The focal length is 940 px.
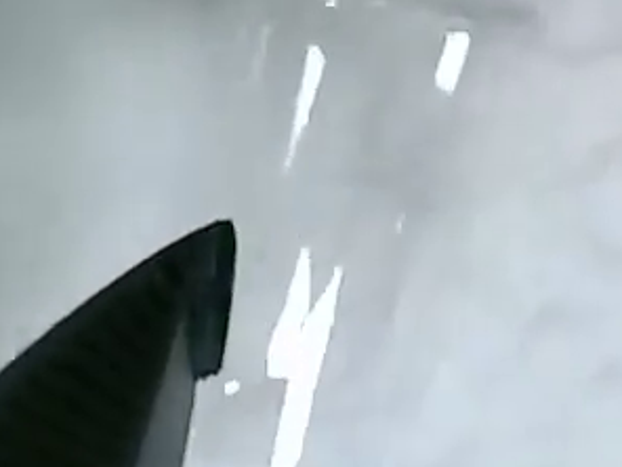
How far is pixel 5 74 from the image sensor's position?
0.528ft

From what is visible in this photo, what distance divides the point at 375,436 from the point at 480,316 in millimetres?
34

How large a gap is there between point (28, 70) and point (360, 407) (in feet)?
0.310

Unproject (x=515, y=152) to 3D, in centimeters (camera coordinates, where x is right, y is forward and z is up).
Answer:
(3.9, 18.0, 1.5)

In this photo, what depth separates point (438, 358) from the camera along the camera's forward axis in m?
0.196

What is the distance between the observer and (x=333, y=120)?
0.174m

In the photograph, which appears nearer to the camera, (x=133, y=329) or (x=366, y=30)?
(x=133, y=329)

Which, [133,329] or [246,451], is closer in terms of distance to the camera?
[133,329]

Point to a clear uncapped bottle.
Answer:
(312,264)

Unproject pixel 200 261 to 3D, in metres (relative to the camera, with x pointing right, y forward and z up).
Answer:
(-0.015, 0.131, -0.004)

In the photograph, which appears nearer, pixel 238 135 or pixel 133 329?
pixel 133 329

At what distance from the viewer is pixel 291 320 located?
190mm

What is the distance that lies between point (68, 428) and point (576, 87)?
11.8cm

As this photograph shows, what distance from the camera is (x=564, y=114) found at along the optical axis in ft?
0.586

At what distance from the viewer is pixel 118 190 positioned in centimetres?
17.0

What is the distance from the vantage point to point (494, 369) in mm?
198

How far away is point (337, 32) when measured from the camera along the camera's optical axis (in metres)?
0.169

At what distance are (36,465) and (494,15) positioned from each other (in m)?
0.116
